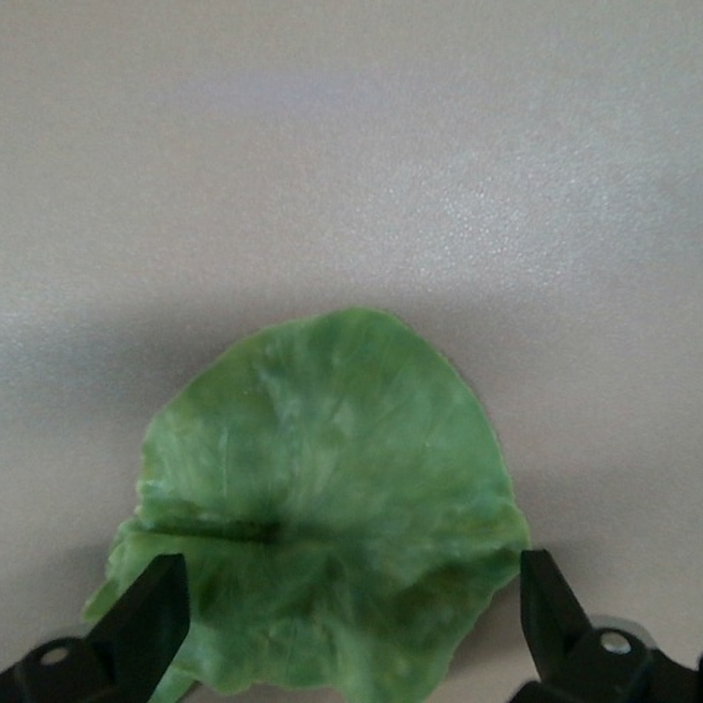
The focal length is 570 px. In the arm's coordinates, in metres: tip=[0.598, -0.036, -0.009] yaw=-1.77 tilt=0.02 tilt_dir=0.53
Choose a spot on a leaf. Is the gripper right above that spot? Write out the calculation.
Leaf: pixel (325, 482)
Spot straight below the gripper: (355, 560)
Error right in the picture ≈ -0.007 m
Error up in the picture ≈ 0.025 m
Picture right, in the arm's axes = (cos(yaw), sin(yaw)) = (cos(-1.77), sin(-1.77)) = (-0.198, -0.980)
Picture up, in the arm's axes = (-sin(yaw), cos(yaw)) = (0.980, -0.198)
Move = error right * picture right + error up * picture up = -0.007 * (-0.198, -0.980) + 0.025 * (0.980, -0.198) = (0.026, 0.002) m
New position = tip + move = (0.598, -0.036) + (0.026, 0.002) = (0.624, -0.034) m
Distance to move = sqrt(0.026^2 + 0.002^2) = 0.026 m
Lined up (within 0.02 m)? 0.026 >= 0.02, so no
